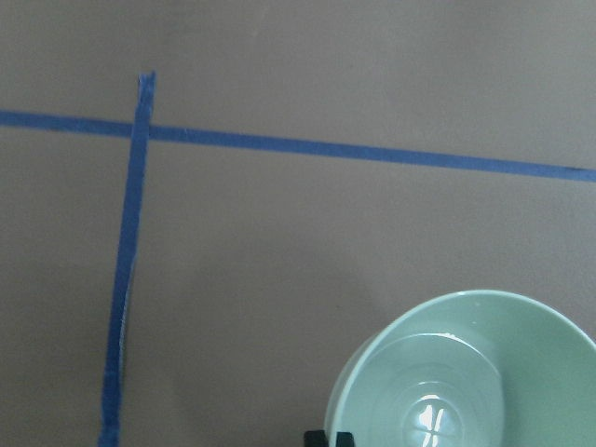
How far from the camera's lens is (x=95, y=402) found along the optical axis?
0.715 ft

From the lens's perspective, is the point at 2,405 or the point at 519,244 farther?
the point at 519,244

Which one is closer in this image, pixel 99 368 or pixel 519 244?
pixel 99 368

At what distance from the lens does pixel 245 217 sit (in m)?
0.261

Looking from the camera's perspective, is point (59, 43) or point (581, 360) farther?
point (59, 43)

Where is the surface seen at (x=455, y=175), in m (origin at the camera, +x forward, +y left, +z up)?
(0.297, -0.108, 0.035)

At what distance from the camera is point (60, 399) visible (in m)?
0.216

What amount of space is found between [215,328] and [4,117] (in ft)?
0.572

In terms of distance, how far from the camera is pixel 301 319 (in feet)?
0.817

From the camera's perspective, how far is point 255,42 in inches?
11.78

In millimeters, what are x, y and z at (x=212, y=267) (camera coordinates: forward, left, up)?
(249, 49, -24)

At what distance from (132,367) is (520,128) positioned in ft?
0.998

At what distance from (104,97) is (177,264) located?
11.6cm

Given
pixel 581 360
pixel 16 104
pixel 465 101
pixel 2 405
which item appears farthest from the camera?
pixel 465 101

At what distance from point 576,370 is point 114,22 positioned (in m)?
0.327

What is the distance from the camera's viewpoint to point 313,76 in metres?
0.300

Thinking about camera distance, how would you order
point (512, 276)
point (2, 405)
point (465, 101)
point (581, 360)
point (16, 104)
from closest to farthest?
point (581, 360), point (2, 405), point (16, 104), point (512, 276), point (465, 101)

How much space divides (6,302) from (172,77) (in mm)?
162

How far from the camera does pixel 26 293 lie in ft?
0.746

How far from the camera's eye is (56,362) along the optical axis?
22.0 cm

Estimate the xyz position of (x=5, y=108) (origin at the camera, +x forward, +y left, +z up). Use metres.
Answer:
(0.254, 0.173, 0.069)

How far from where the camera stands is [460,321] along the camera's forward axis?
0.692ft

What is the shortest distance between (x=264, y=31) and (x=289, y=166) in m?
0.103
